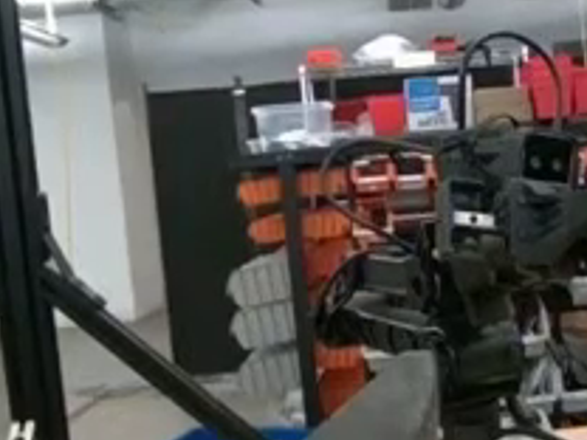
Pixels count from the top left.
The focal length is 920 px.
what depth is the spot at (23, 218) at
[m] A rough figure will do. Around 0.79 meters.
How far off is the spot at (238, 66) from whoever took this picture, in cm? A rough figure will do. I'd estimate 539 centimeters.
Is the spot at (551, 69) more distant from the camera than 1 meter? yep
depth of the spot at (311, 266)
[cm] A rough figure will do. 280 centimeters from the camera.
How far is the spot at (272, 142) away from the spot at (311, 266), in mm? I get 435 millimeters.
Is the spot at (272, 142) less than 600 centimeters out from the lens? yep
